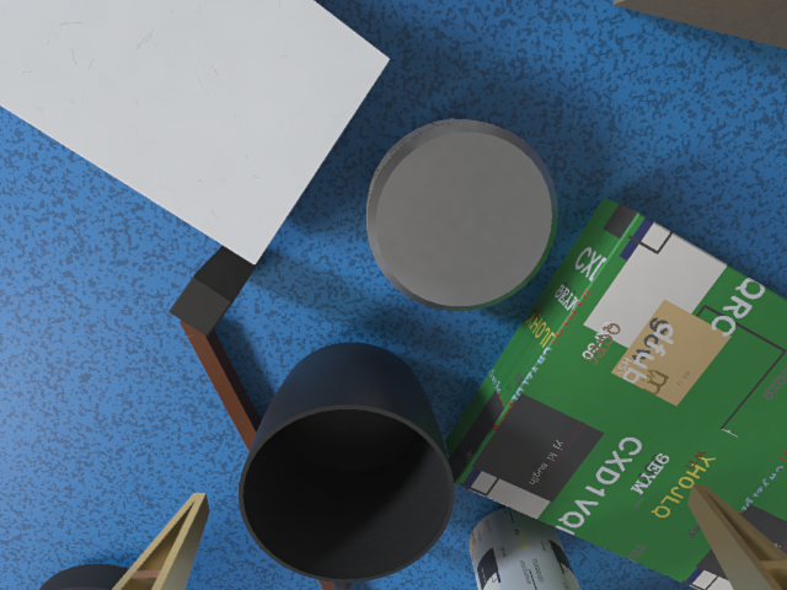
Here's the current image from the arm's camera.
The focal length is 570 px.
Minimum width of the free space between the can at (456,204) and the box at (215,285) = 5.3 cm
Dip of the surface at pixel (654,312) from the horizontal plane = 0°
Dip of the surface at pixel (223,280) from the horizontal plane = 90°
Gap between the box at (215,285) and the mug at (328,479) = 4.5 cm
